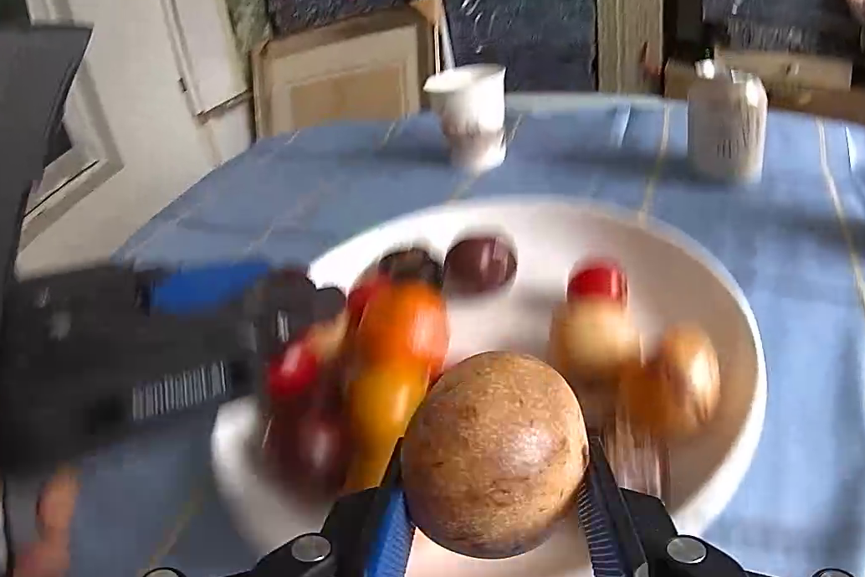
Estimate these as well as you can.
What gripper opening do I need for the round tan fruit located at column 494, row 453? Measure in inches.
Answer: 1.6in
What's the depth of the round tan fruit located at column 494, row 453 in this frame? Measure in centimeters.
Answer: 10.1cm
